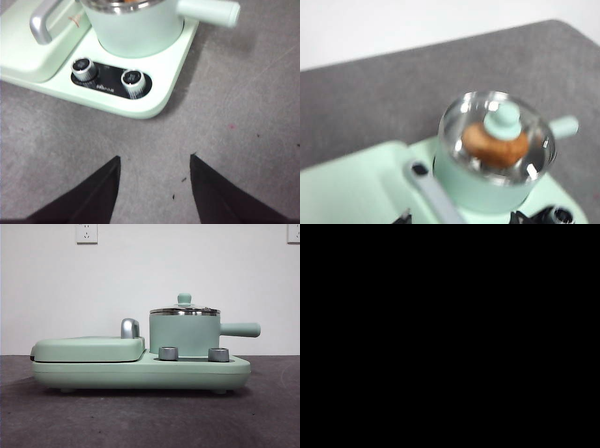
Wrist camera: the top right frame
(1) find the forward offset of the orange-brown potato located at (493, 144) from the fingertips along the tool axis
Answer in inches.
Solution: about 10.4 inches
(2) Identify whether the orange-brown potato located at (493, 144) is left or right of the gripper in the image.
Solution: right
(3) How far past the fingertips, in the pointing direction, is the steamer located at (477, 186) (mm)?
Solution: about 217 millimeters
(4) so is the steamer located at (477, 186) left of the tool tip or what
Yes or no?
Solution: no
